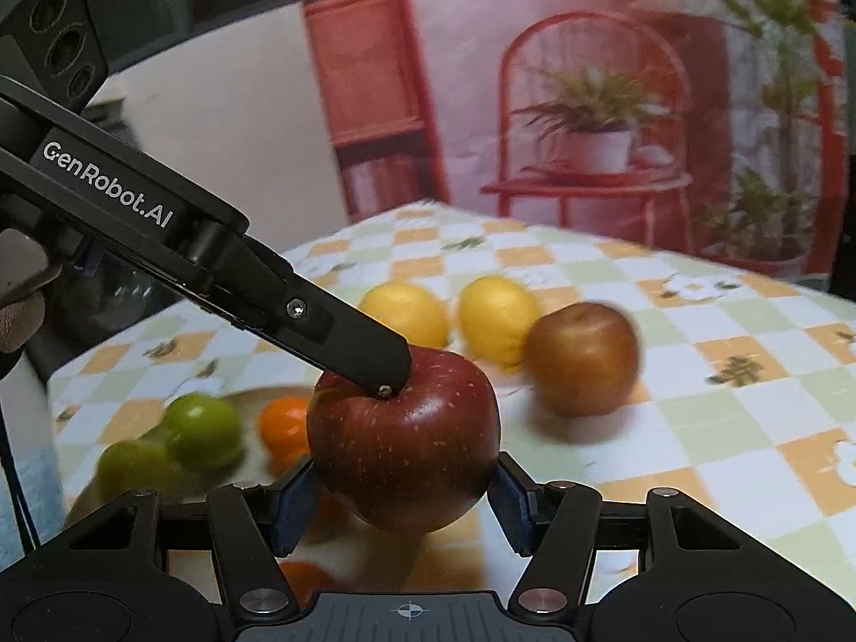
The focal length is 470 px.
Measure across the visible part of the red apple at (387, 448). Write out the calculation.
Physical size ≈ 5.2 cm
Opposite edges: (318, 470), (498, 415)
Size in pixels = √((498 - 318)² + (470 - 415)²) = 188 px
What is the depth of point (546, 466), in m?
0.223
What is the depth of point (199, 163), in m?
1.183
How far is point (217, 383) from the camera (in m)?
0.347
